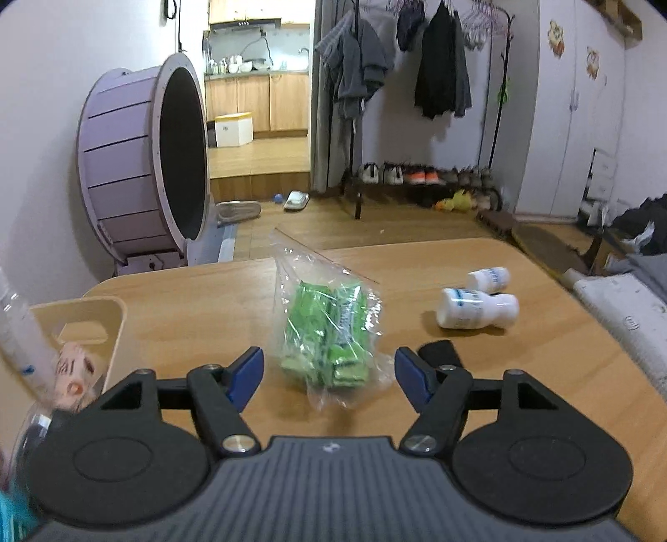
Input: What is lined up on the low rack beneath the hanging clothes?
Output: Pairs of shoes
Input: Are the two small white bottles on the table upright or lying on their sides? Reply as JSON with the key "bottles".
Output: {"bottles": "lying on their sides"}
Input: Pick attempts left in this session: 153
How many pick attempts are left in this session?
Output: There are 153 pick attempts left in this session.
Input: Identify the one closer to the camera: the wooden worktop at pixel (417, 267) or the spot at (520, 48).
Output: the wooden worktop at pixel (417, 267)
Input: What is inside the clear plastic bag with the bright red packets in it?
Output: The packets in the clear plastic bag are green, not red.
